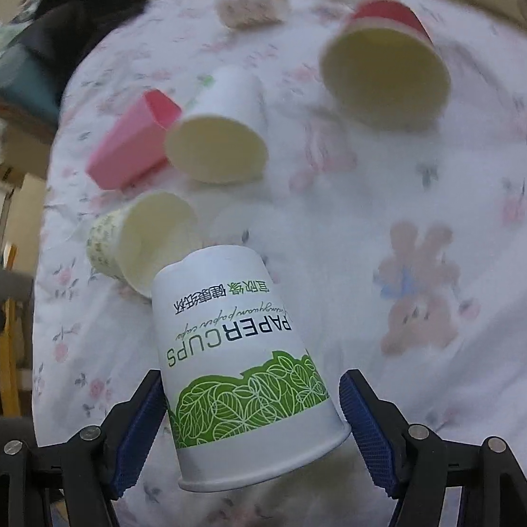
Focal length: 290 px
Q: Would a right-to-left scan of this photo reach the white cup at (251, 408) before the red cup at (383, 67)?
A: No.
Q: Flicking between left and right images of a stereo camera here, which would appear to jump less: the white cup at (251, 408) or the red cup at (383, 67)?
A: The red cup.
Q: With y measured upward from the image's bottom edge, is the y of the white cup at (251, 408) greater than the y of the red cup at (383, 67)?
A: No.
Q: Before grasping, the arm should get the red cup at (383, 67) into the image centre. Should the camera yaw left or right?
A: Right.
